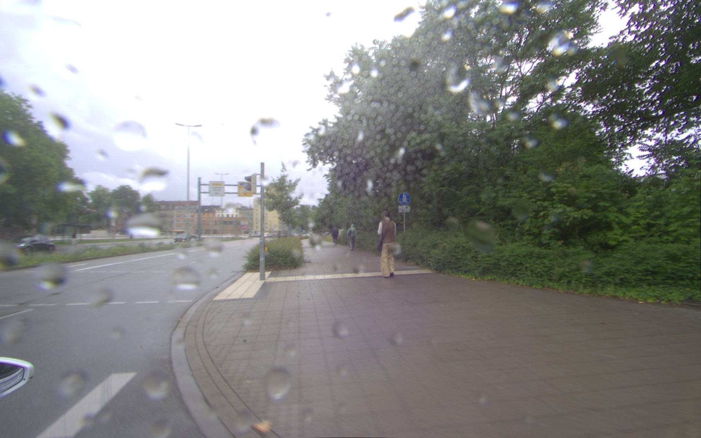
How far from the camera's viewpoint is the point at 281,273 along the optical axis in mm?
12783

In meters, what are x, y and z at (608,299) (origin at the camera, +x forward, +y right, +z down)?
(6.95, 4.99, 1.38)

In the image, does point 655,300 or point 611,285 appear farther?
point 611,285

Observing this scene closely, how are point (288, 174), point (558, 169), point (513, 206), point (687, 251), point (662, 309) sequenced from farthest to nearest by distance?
1. point (288, 174)
2. point (513, 206)
3. point (558, 169)
4. point (687, 251)
5. point (662, 309)

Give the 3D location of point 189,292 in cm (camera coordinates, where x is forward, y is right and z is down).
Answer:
(904, -408, 161)

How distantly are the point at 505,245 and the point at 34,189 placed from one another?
159 feet

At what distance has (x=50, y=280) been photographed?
34.3ft

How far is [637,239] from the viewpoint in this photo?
793 centimetres

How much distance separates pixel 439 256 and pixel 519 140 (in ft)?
14.7

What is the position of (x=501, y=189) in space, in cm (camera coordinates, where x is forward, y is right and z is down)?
(1087, 455, -104)

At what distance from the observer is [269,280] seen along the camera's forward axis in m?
10.8

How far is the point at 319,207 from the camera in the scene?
7586 cm

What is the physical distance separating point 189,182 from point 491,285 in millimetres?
35922

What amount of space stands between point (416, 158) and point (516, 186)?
10.5 m

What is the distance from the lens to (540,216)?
866cm

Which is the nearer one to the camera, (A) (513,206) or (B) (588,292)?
(B) (588,292)

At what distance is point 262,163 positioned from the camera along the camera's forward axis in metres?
11.0

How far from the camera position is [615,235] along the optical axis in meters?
7.74

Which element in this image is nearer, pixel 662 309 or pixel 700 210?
pixel 662 309

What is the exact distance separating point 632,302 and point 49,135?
4767cm

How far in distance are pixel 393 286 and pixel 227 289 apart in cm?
430

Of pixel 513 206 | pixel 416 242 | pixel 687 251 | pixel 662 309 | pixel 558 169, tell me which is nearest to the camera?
pixel 662 309

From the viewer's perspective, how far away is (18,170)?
3714 centimetres
